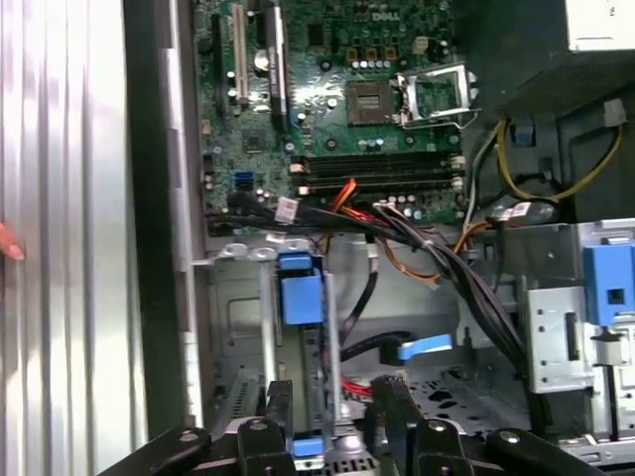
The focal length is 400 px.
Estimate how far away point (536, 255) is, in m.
0.273
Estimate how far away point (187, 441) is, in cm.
10.0
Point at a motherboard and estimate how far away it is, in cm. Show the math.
Location: (324, 93)
Endpoints: (200, 113), (471, 113)
Apparent size = 471 - 200 = 271 px
Real size ≈ 24.6 cm
Depth = focal length * real size / apparent size = 400 * 24.6 / 271 = 36.3 cm
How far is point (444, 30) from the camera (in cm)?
37.6
